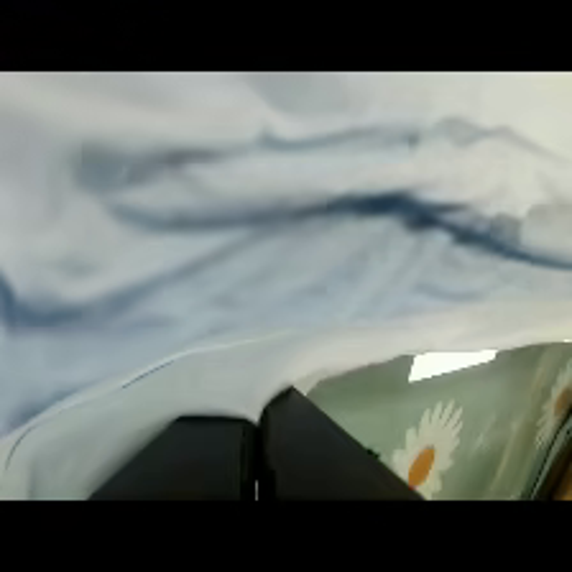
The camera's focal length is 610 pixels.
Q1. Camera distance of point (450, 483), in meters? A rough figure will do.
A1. Maybe 0.55 meters.

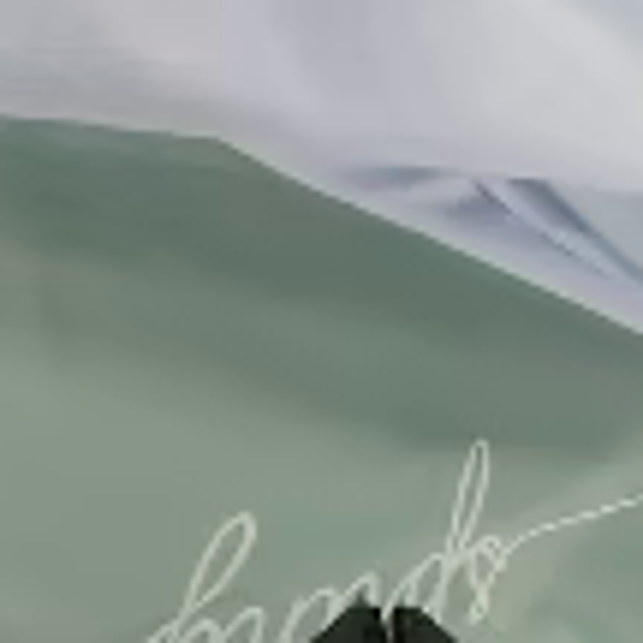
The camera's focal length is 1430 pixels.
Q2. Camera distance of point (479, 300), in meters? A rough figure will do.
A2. Maybe 0.33 meters.

